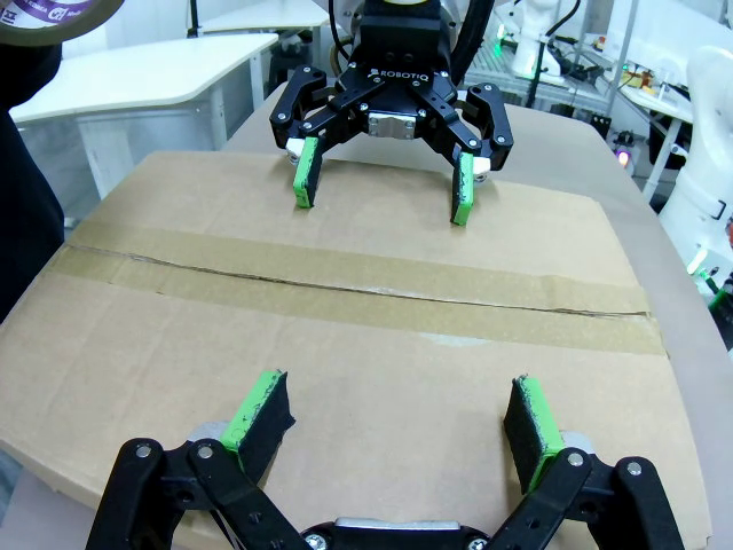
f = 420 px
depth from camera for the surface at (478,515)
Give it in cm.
11.7
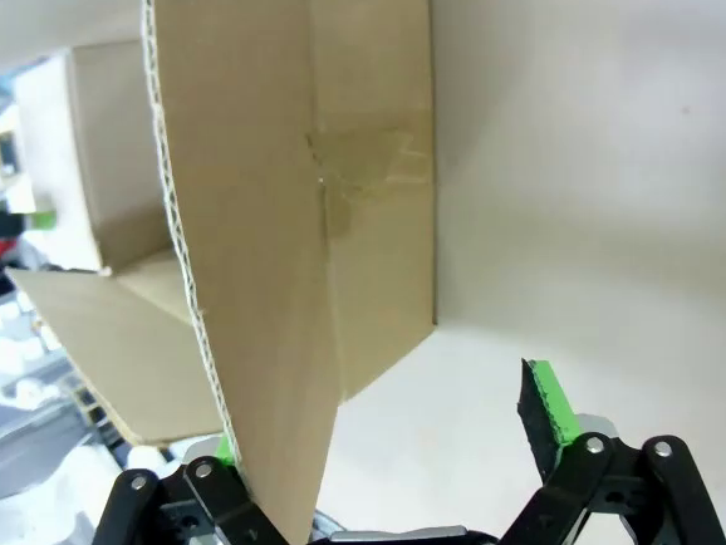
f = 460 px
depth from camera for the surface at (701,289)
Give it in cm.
19.3
